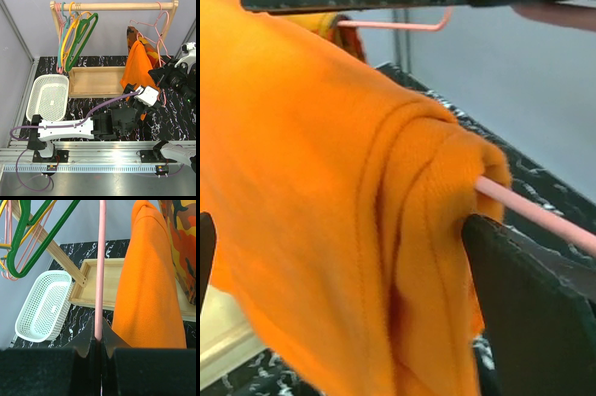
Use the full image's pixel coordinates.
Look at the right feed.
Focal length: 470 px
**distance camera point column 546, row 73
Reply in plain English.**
In this image, the depth of point column 546, row 73 is roughly 65.5 cm.

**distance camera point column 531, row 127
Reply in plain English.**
In this image, the depth of point column 531, row 127 is roughly 73.0 cm.

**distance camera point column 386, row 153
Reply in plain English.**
In this image, the depth of point column 386, row 153 is roughly 14.3 cm.

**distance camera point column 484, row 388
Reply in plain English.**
In this image, the depth of point column 484, row 388 is roughly 52.3 cm.

